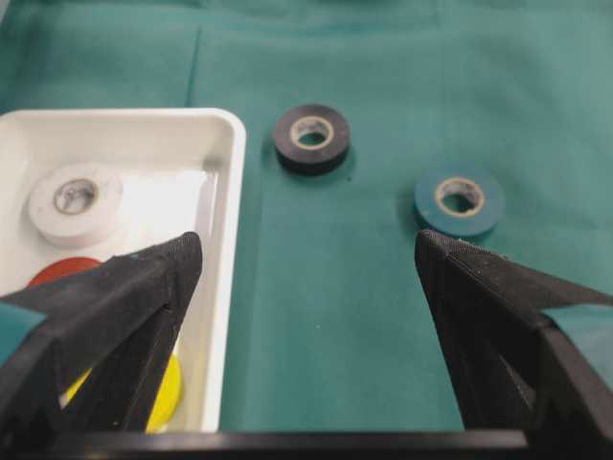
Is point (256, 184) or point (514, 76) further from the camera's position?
point (514, 76)

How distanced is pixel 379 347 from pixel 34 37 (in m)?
0.480

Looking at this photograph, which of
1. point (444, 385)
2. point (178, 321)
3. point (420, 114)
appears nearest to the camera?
point (178, 321)

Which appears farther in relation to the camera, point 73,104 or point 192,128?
point 73,104

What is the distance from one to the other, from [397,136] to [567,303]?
1.483 ft

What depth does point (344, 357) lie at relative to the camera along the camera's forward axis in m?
0.438

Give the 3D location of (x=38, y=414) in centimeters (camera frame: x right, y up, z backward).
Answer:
(-3.8, -2.8, -9.0)

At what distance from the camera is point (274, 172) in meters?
0.529

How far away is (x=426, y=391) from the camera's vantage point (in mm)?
423

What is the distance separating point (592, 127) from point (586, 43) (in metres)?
0.111

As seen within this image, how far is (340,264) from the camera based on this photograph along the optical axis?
1.572ft

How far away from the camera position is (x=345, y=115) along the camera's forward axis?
0.561 m

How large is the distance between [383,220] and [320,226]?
0.170 feet

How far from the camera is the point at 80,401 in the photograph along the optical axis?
0.127m

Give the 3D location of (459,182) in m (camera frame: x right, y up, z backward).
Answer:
(0.131, 0.035, -0.499)

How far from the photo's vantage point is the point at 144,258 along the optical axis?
13.6 centimetres

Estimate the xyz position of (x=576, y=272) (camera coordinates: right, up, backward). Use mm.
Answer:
(213, -36, -468)

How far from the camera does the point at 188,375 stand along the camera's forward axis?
0.435 meters

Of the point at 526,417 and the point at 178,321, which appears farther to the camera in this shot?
the point at 178,321

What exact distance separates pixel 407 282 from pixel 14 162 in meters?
0.353

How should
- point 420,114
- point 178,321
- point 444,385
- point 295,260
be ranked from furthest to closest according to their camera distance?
1. point 420,114
2. point 295,260
3. point 444,385
4. point 178,321

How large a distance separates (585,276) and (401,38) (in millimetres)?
293

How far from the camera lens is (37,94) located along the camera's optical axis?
0.591 metres
